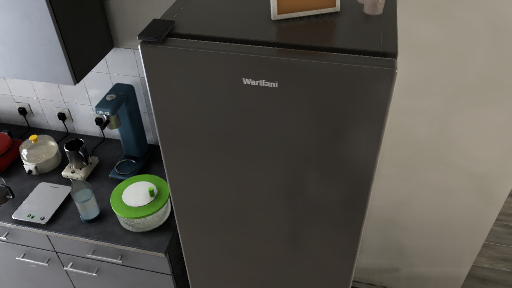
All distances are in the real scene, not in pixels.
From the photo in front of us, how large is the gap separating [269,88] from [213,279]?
89.8 cm

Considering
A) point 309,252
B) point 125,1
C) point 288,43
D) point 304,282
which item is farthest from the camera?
point 125,1

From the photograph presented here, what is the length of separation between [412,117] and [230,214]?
35.27 inches

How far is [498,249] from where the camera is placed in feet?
9.163

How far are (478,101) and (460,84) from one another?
0.347 feet

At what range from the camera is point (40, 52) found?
1593 millimetres

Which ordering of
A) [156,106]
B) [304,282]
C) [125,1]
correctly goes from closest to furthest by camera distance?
[156,106] → [304,282] → [125,1]

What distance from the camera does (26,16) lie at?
1.504 meters

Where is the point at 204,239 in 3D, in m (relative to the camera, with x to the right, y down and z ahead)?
(-0.174, 0.323, 1.477)

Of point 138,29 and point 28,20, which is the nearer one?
point 28,20

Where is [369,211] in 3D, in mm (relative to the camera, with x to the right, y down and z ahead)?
(568, 338, 2190)

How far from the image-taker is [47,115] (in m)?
2.277

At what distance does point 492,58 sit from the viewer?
1553 mm

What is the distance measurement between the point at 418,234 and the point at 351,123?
141.7 centimetres

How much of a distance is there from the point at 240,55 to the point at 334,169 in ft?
1.277

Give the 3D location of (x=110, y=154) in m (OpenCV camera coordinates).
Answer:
(-0.725, 0.052, 2.179)

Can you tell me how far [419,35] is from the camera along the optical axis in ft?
5.118

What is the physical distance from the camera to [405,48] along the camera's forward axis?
1603 mm

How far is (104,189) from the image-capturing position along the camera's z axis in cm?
199.6

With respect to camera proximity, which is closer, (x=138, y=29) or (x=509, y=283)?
(x=138, y=29)

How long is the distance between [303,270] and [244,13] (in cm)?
84.9

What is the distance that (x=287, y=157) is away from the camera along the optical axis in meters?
1.150

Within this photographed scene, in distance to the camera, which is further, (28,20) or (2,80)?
(2,80)
